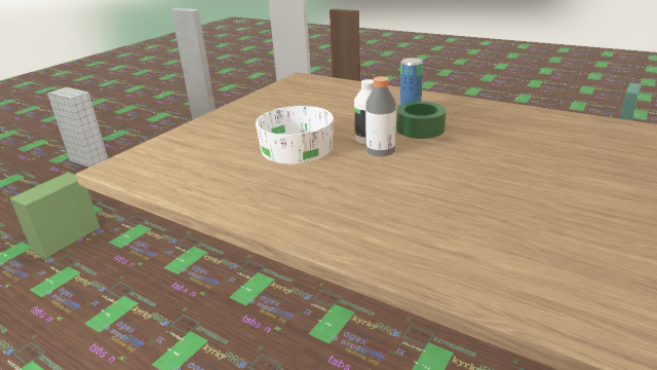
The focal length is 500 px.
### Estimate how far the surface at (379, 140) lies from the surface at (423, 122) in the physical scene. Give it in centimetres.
13.2

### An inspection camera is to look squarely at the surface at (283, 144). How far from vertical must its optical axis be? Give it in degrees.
86

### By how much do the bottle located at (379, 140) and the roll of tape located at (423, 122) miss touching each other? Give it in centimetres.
6.1

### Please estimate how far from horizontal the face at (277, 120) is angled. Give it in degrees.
86

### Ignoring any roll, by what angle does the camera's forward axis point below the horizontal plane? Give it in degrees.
29

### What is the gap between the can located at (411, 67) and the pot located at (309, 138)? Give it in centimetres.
21.8

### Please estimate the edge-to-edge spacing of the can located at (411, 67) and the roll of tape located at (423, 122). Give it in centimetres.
2.1

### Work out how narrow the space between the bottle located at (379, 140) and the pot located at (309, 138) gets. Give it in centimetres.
7.2

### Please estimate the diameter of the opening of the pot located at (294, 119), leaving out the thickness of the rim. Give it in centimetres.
16.1

